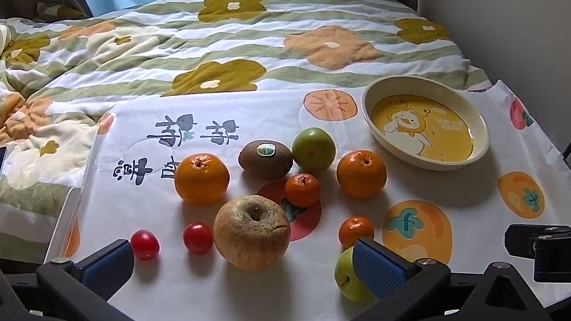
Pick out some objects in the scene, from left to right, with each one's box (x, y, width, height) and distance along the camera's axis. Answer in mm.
- red cherry tomato: [130, 230, 29, 30]; 338 mm
- orange fruit: [174, 153, 56, 52]; 366 mm
- red cherry tomato: [183, 222, 30, 32]; 339 mm
- large apple: [213, 195, 77, 75]; 294 mm
- brown kiwi: [238, 140, 55, 40]; 393 mm
- orange fruit: [284, 174, 36, 34]; 369 mm
- green apple: [292, 127, 44, 46]; 390 mm
- green apple: [334, 247, 40, 55]; 285 mm
- orange fruit: [336, 150, 51, 49]; 360 mm
- orange fruit: [338, 216, 37, 35]; 327 mm
- yellow white plate: [362, 76, 128, 95]; 460 mm

